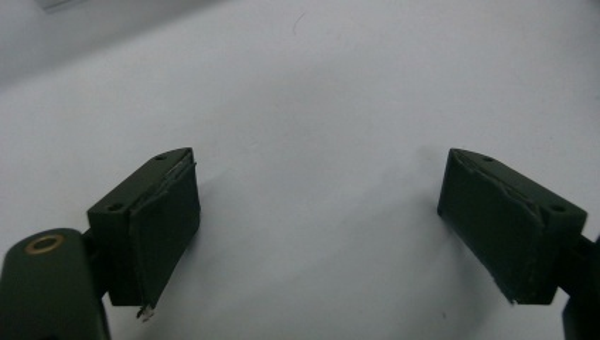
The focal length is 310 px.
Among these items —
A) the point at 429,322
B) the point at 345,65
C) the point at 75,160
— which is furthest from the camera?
the point at 345,65

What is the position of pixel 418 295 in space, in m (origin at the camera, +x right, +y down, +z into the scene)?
(0.036, 0.038, 0.092)

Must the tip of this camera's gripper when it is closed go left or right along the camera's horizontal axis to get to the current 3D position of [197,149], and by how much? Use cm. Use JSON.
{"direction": "left", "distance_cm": 4.8}

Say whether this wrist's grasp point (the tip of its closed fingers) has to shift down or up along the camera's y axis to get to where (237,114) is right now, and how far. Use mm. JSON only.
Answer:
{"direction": "up", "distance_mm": 24}

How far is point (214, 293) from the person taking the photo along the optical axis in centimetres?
9.2

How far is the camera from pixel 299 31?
0.139 meters

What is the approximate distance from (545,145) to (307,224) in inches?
3.76

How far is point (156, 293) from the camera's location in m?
0.066

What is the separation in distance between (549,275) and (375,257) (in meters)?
0.045

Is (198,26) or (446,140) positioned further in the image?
(198,26)

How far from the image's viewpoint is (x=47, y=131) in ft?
0.378

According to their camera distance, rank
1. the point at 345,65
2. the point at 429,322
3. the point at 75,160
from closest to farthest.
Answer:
the point at 429,322 → the point at 75,160 → the point at 345,65

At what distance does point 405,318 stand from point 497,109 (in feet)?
0.292

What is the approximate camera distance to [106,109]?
120 millimetres

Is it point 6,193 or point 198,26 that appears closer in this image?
point 6,193

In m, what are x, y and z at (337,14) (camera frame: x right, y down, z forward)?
(0.018, -0.073, 0.144)

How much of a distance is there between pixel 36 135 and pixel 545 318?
0.179m

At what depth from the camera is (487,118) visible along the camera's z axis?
0.120 m

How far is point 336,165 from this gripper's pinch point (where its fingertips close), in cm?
0.5

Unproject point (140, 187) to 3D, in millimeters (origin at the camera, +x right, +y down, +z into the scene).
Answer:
(-34, 4, 66)

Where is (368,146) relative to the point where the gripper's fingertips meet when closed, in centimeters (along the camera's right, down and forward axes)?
(1.6, -1.1, 0.2)

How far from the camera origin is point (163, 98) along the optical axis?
12.2 cm

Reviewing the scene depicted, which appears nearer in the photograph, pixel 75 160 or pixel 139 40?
pixel 75 160

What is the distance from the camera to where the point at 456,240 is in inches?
3.92

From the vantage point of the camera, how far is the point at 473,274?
0.095 m

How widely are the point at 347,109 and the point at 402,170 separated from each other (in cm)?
3.2

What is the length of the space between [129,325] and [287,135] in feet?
0.256
